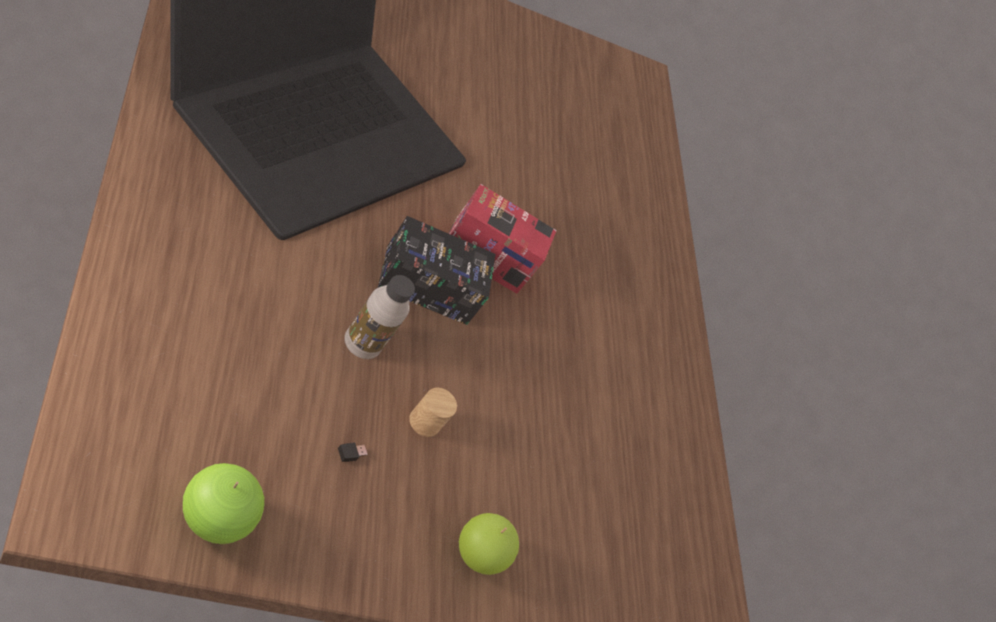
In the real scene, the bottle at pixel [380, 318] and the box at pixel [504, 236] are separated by 0.25 m, point to point.
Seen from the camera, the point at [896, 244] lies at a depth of 3.30 m.
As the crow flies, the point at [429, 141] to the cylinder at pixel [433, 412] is 0.48 m.
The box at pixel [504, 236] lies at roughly 1.52 m from the camera.
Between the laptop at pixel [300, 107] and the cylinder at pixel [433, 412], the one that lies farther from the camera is the laptop.
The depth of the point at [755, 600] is 2.32 m.
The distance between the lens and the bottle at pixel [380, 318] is 1.35 m.
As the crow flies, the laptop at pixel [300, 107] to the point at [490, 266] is 0.34 m.
